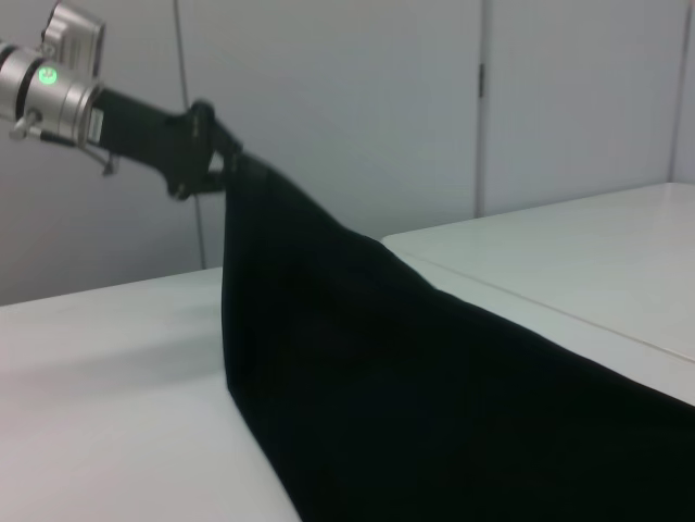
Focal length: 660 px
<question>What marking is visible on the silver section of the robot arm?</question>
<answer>There is a round, bright green mark on the silver section.</answer>
<question>Estimate the distance that separates the surface at (456, 243) and the cloth at pixel (434, 381). Give it in centimeters.</question>
<answer>About 40.7 centimetres, straight-line.</answer>
<question>Determine whether the surface at (580, 321) or the surface at (456, 243) is closer to the camera.</question>
<answer>The surface at (580, 321).</answer>
<question>What distance is the cloth at pixel (434, 381) from the camera at in centimeters?</question>
<answer>Maybe 46.2 centimetres.</answer>
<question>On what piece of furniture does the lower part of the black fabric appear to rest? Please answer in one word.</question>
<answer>Table</answer>
<question>i need the depth for the surface at (268, 325)
Give it in centimeters.</question>
<answer>Around 54.1 centimetres.</answer>
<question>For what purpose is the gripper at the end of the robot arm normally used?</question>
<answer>Grasping and holding objects</answer>
